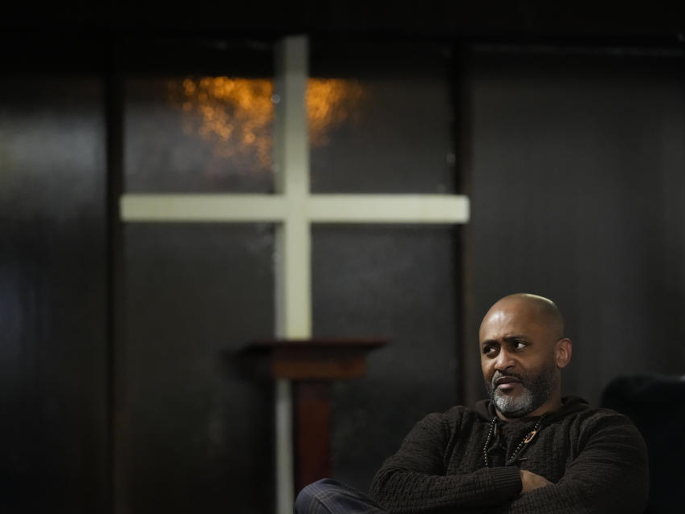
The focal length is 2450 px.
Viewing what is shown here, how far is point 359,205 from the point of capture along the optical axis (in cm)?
888

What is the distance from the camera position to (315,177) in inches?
354

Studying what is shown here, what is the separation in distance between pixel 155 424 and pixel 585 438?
400cm

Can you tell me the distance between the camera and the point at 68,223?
8614 millimetres

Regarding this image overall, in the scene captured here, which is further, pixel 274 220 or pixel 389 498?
pixel 274 220

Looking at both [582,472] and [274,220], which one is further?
[274,220]

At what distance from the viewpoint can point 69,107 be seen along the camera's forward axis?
8708 millimetres

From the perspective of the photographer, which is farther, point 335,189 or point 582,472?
point 335,189

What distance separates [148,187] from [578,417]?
158 inches

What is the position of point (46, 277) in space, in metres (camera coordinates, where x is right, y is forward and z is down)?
(-1.04, 8.57, 0.07)

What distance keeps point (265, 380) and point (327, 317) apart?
347 millimetres

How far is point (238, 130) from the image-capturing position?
8.92 meters

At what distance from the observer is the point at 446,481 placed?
4.81m

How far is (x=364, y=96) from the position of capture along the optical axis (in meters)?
9.09

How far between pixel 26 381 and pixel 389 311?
138 centimetres

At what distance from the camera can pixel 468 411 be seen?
207 inches

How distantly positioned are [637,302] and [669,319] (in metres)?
0.15

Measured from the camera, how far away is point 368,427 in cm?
892

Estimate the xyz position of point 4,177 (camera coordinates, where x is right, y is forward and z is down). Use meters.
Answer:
(-1.18, 8.57, -0.28)

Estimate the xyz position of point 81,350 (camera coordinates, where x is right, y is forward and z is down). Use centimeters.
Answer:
(-92, 861, 33)

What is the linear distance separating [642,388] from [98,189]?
3.62 m
